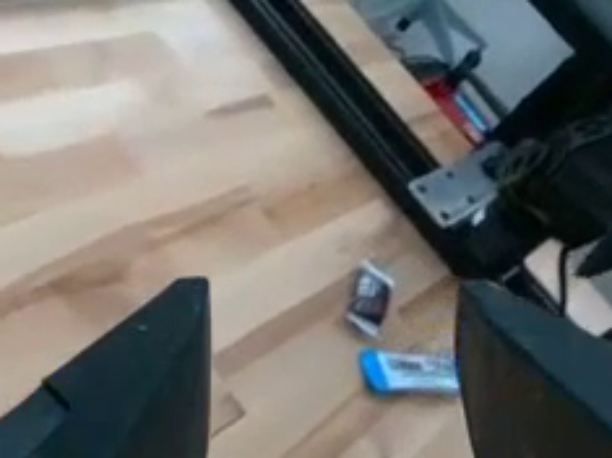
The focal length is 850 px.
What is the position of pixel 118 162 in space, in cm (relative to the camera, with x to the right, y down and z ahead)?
(-13.5, -4.8, 59.5)

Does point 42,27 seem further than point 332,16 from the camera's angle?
No

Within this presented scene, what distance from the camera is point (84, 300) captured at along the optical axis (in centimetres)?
51.2

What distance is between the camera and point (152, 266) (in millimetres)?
557

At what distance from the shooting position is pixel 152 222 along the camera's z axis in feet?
1.904

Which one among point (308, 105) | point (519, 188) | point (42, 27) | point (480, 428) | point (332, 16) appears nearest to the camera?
point (480, 428)

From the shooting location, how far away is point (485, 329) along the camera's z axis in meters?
0.096

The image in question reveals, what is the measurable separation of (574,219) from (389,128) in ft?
0.666

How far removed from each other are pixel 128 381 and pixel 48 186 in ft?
1.632

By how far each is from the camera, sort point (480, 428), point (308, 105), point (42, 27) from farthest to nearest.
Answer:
point (308, 105) > point (42, 27) > point (480, 428)

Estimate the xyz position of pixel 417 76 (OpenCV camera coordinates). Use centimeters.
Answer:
(25.1, -34.9, 191.8)

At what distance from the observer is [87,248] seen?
1.757 feet

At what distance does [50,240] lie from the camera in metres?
0.522

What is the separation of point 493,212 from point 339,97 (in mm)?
179

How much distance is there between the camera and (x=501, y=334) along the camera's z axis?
0.092 m

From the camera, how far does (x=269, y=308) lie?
599mm

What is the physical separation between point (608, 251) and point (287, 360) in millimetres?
217

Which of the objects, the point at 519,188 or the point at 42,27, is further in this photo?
the point at 519,188

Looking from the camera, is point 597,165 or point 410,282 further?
point 410,282

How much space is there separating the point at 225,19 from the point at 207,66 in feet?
0.270

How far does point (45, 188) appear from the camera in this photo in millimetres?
544

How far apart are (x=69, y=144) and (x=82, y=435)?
53.8 centimetres

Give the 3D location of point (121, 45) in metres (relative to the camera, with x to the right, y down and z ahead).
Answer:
(-0.151, -0.150, 0.670)
